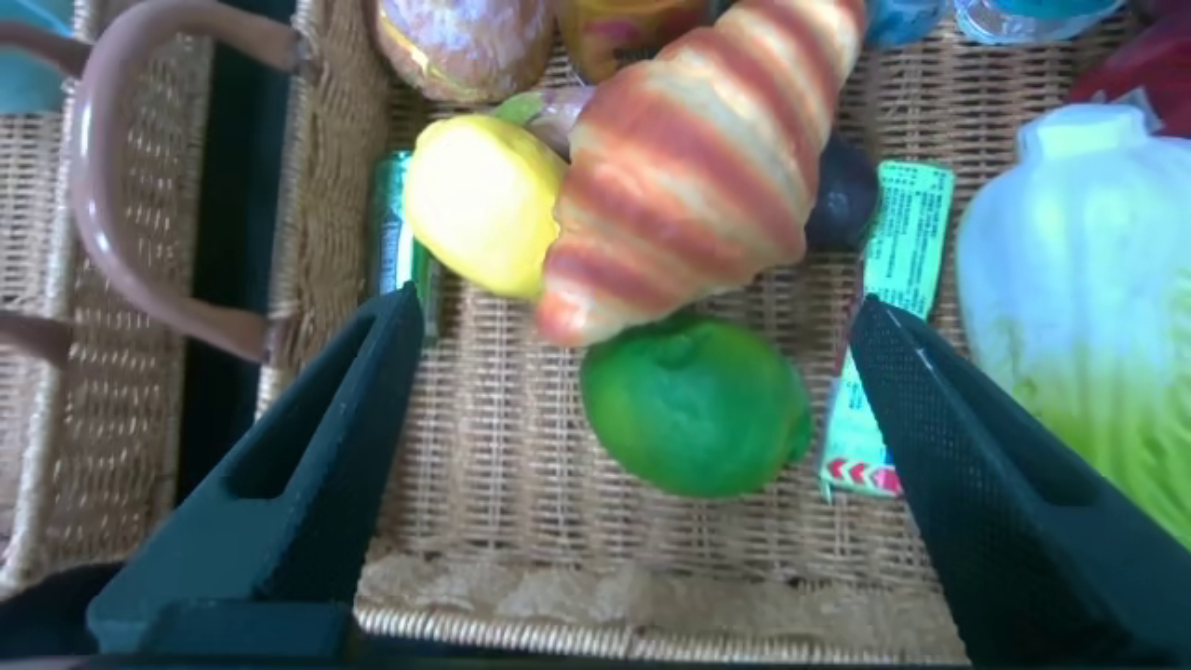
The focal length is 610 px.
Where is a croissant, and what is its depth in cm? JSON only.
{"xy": [700, 131], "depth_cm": 17.1}
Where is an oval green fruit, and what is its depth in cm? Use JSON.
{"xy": [696, 401], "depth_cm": 19.2}
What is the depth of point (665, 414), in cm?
19.5
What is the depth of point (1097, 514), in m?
0.075
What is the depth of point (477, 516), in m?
0.262
